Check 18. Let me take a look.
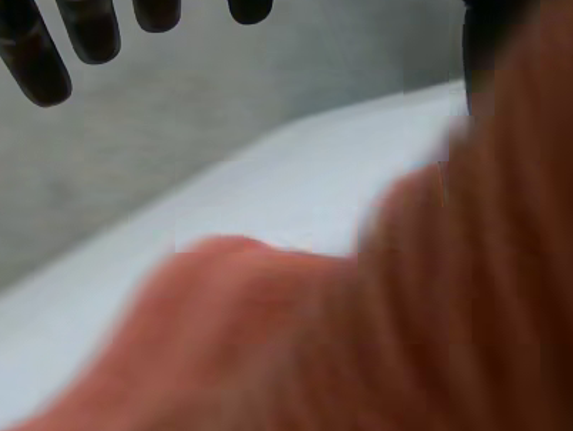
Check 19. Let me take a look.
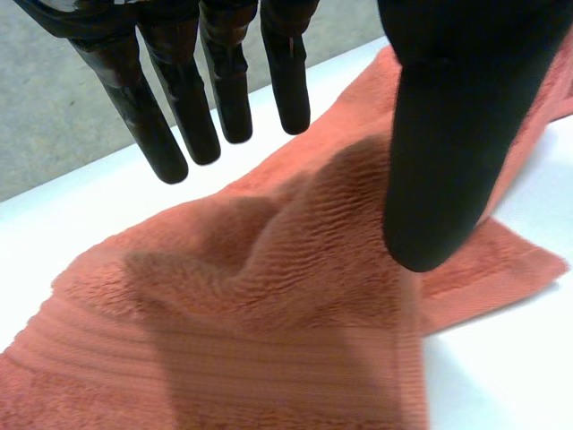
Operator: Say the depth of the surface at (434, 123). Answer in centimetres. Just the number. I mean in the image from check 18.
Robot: 60.0
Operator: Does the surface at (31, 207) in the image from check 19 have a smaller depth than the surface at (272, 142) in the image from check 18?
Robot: Yes.
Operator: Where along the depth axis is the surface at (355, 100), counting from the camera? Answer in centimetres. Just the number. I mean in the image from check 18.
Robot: 113.7
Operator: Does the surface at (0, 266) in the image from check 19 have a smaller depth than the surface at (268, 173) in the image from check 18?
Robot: Yes.
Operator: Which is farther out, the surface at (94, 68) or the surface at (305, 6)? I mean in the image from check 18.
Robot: surface at (305, 6)
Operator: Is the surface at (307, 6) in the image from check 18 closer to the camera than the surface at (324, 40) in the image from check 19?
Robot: No.
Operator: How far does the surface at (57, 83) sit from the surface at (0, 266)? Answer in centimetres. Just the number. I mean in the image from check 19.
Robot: 31.2
